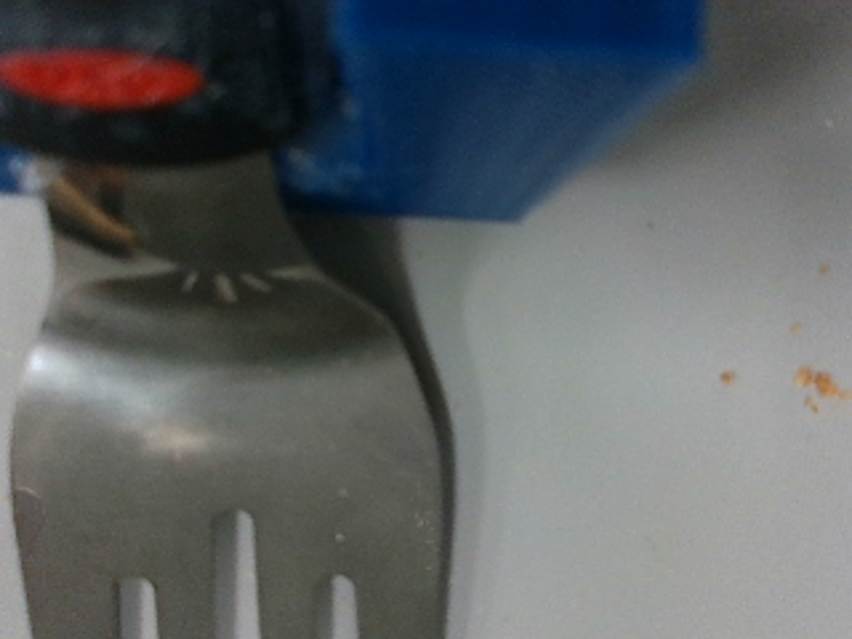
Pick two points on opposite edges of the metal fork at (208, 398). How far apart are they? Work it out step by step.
Real span ~ 3.8 cm
Endpoints: (19, 398), (422, 398)
Span in pixels = 422 - 19 = 403 px
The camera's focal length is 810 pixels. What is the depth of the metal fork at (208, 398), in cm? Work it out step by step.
Depth = focal length * real span / span in pixels = 810 * 3.8 / 403 = 7.6 cm
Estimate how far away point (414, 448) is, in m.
0.081
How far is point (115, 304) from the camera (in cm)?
7.3
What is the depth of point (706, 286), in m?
0.082
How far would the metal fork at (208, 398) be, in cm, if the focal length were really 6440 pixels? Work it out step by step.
Depth = focal length * real span / span in pixels = 6440 * 3.8 / 403 = 60.7 cm
